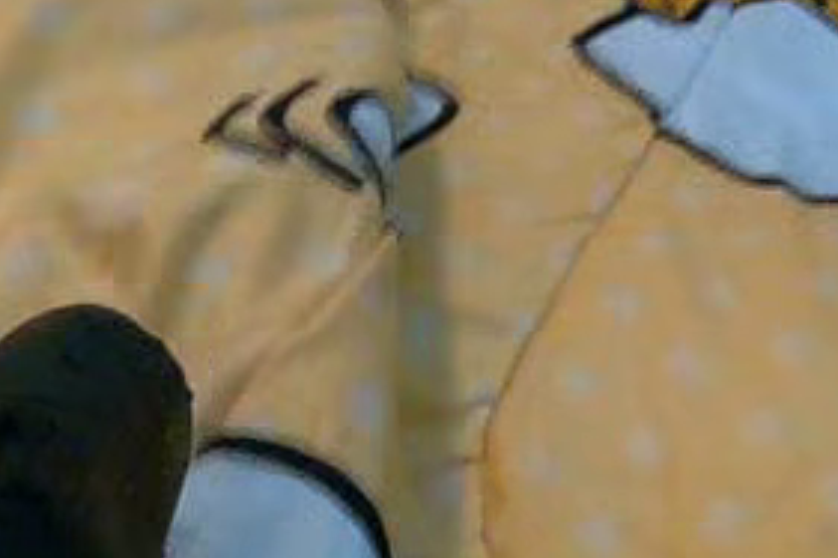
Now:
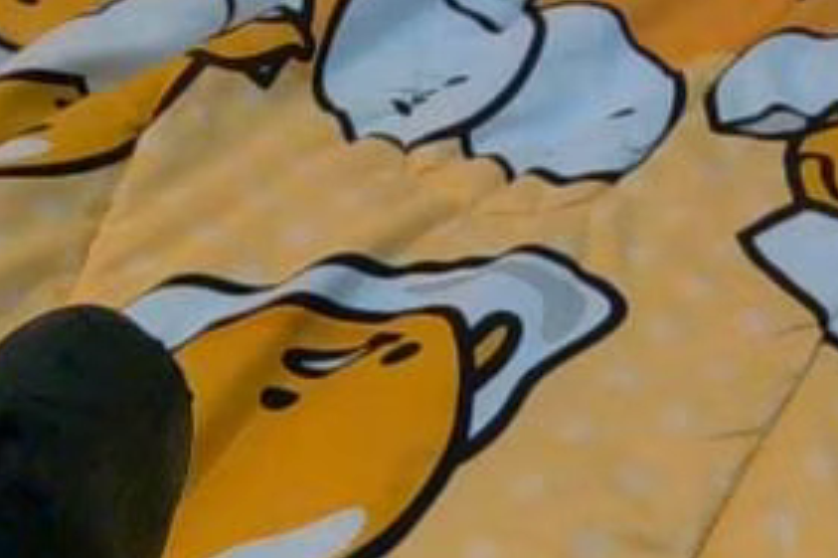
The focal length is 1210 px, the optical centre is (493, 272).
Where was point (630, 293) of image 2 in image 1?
[462, 93]
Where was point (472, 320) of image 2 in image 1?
hidden
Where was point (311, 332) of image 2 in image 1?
hidden
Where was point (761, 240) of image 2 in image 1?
[595, 43]
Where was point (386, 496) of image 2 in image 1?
hidden
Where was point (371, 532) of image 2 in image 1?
hidden
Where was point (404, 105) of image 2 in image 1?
out of view
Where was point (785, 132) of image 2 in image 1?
out of view
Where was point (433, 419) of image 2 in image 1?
hidden
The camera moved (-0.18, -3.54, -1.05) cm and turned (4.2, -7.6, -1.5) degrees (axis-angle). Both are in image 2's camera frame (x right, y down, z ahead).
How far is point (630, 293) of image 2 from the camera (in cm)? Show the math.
Match in image 1: (462, 93)
Lens distortion: small
With the camera's turn undone = (462, 93) rotated by (-4.2, 7.6, 1.5) degrees = (626, 184)
Shift in y = 184 − 293 = -109 px
Pixels from centre = 184 − 272 = -88 px
Depth = (focal length × move down − pixels from centre × move ahead) ÷ shift = (1210 × (-3.54) − (-88) × (-1.05)) ÷ (-109) = (-4283.4 − 92.4) ÷ (-109) = -4375.8 ÷ (-109) = 40.1 cm
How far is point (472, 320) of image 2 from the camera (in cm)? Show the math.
Match in image 1: hidden, so can't triangulate
Depth ≈ 38.4 cm
